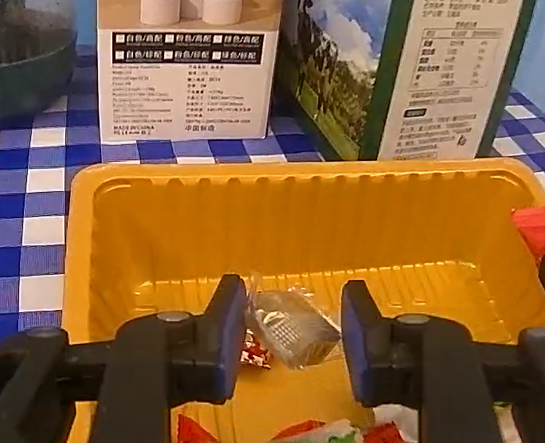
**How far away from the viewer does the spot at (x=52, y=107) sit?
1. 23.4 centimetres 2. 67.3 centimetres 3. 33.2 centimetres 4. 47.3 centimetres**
4

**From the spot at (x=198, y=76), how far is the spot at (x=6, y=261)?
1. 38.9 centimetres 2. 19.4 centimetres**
2

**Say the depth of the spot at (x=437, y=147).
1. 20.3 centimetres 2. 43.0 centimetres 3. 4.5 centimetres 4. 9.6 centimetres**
2

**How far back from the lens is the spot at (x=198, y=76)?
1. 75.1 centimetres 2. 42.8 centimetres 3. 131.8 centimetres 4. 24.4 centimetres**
2

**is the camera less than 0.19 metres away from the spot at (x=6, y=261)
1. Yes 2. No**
2

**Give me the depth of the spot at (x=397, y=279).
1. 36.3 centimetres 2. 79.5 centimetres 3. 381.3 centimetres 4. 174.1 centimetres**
1

